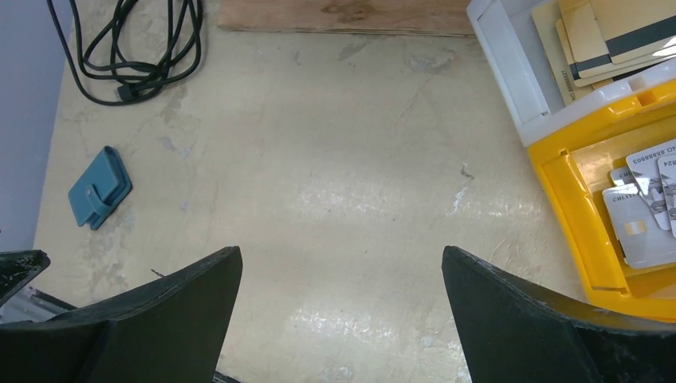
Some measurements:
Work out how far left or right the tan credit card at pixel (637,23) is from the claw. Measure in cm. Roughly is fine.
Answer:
20 right
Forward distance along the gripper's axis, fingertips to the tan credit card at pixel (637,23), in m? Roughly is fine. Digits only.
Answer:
0.16
